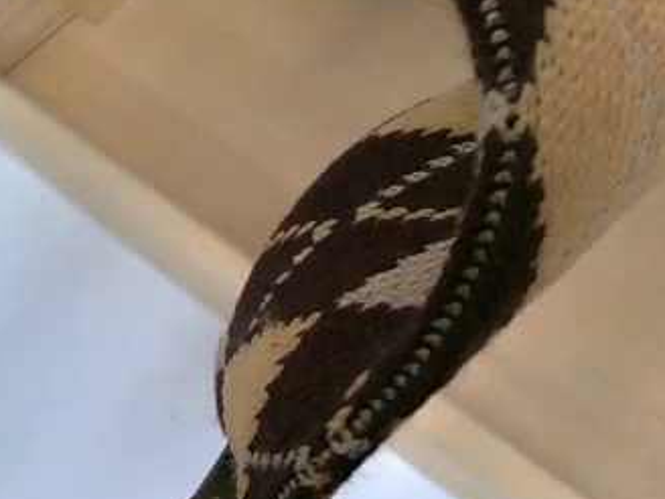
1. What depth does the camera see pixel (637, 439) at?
around 13.2 in
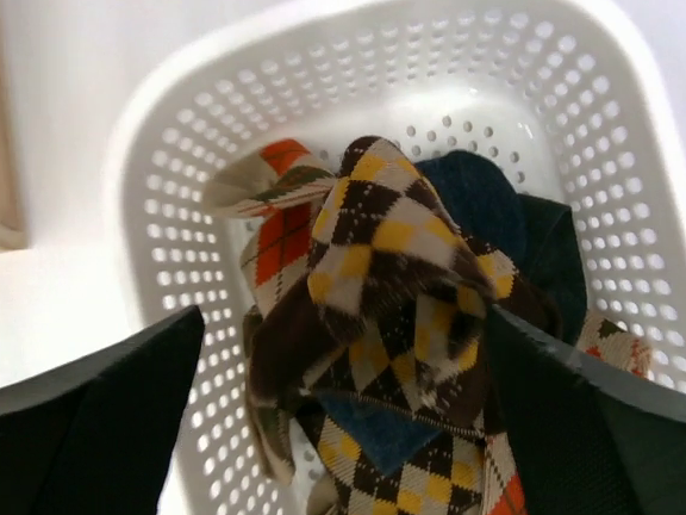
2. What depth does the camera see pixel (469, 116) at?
around 10.5 in
